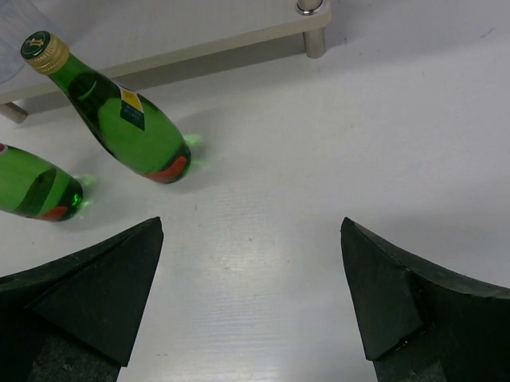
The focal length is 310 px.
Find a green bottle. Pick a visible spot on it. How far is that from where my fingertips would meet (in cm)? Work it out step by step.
Where the fingertips would meet: at (250, 228), depth: about 14.9 cm
Green bottle: at (133, 130), depth: about 27.7 cm
Ahead = object depth - fingertip depth = 27.7 - 14.9 = 12.8 cm
Right of the fingertips: about -10.8 cm
Down from the fingertips: about -7.0 cm
Straight-line distance = sqrt(ahead^2 + right^2 + down^2) = sqrt(12.8^2 + (-10.8)^2 + (-7.0)^2) = 18.2 cm
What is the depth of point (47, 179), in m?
0.344
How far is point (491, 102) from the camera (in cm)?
30.7
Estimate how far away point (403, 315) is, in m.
0.083
